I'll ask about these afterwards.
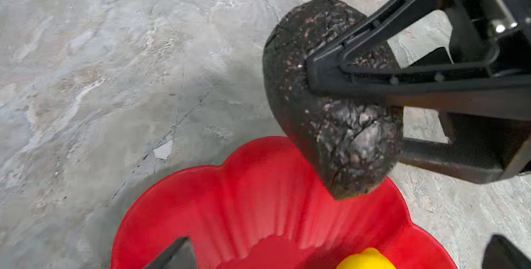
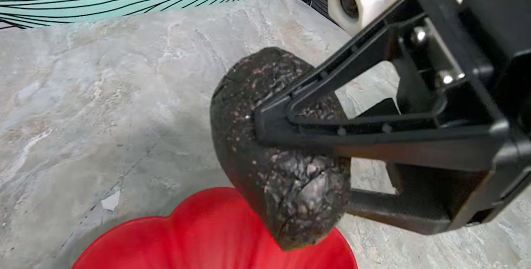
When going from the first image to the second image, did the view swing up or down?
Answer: up
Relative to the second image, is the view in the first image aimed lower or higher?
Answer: lower
